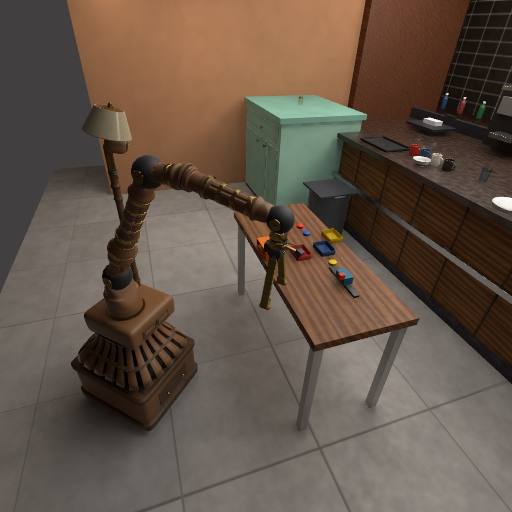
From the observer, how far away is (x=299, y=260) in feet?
6.885

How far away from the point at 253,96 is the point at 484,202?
326.5 cm

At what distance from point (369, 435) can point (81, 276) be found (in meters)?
2.786

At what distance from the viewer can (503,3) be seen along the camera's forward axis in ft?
14.068

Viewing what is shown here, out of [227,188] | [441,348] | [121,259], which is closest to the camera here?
[227,188]

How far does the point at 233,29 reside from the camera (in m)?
4.113

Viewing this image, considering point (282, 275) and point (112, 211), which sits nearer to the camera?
point (282, 275)

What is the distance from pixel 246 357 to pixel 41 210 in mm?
3495

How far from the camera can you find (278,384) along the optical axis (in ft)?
7.564

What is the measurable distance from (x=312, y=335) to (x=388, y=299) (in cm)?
52.8

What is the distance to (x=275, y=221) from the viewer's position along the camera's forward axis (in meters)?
1.071

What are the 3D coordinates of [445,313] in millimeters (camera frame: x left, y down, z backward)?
(-1612, 489, -2851)

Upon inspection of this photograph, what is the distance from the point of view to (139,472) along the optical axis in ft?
6.003

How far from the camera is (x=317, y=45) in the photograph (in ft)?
14.843

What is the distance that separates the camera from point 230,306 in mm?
2931

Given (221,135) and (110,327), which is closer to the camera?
(110,327)

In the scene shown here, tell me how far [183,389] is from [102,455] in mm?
557

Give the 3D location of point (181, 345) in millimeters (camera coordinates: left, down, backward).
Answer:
(460, 553, -2072)

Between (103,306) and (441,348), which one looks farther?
(441,348)

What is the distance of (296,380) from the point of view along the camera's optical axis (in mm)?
2336

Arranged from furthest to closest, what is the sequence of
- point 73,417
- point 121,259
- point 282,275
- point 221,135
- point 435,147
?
point 221,135, point 435,147, point 73,417, point 121,259, point 282,275

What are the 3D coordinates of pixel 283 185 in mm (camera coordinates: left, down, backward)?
(-327, -837, -3982)

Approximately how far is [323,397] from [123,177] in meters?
3.902
